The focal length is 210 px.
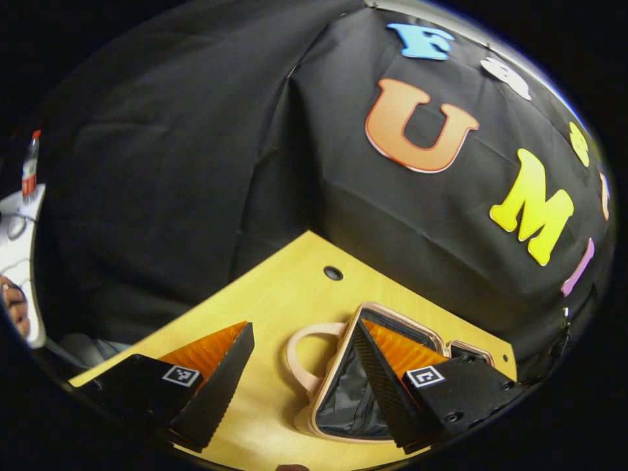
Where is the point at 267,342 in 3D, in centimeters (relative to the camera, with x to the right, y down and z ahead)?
(-6.4, 16.8, 24.7)

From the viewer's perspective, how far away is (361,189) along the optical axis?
21.74 inches

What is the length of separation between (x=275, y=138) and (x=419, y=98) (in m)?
0.45

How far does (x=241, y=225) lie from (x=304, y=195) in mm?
246

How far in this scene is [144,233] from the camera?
18.71 inches

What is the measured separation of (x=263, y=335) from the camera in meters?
0.26

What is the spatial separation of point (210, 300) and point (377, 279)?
43.5cm

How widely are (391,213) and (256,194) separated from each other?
0.42 meters

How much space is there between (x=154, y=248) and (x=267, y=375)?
0.57 meters

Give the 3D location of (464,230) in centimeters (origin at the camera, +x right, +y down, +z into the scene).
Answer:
(42.2, -1.7, 47.3)

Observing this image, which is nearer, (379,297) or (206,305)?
(206,305)

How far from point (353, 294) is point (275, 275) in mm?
180

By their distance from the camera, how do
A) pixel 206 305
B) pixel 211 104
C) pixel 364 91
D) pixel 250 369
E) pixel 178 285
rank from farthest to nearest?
pixel 178 285, pixel 364 91, pixel 211 104, pixel 206 305, pixel 250 369

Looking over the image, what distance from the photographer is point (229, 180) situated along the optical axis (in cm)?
55.3

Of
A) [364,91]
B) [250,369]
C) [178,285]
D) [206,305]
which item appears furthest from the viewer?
[178,285]

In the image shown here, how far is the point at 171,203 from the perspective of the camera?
1.585ft

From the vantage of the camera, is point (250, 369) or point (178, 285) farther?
point (178, 285)

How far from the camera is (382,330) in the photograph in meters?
0.12

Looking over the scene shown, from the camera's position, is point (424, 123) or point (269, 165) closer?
point (424, 123)

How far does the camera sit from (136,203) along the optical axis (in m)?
0.42

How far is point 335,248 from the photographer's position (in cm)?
60.7

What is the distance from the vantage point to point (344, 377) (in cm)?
19.3

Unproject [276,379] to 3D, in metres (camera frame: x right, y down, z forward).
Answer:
(-0.046, 0.205, 0.199)
